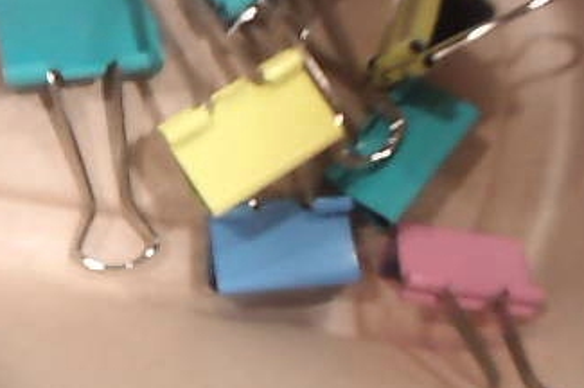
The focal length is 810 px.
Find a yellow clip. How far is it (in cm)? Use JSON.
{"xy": [236, 142], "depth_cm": 12.9}
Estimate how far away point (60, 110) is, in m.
0.132
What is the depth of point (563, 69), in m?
0.154
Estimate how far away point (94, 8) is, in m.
0.127
